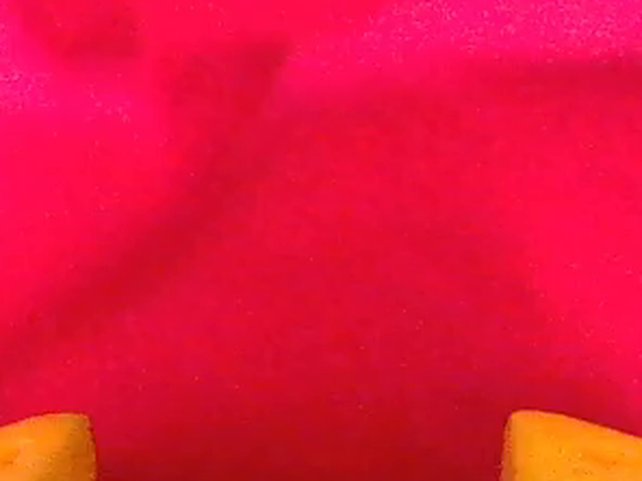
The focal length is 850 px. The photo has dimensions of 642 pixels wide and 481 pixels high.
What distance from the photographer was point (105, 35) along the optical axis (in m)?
0.104

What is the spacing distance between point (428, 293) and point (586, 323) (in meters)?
0.021

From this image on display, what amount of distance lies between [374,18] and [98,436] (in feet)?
0.216

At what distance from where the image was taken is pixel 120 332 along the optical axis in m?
0.113

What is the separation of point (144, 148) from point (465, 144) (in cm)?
4.0

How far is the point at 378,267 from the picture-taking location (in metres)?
0.110

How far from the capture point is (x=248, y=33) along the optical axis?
10.4cm

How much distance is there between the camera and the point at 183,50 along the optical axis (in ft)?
0.341

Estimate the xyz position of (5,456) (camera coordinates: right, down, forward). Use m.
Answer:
(-0.030, 0.020, 0.083)

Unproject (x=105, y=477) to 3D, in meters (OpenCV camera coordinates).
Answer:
(-0.029, 0.031, 0.116)

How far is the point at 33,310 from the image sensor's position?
113mm

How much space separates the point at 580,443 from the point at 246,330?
1.76 inches

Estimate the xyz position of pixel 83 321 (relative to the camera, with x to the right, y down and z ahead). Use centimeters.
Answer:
(-3.1, 1.1, 11.3)

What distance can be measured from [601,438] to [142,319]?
0.058m

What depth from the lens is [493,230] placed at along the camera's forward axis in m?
0.109

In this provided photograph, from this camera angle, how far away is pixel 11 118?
107 millimetres

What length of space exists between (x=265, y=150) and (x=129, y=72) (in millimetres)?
20

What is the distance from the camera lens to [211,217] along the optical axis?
10.9 centimetres
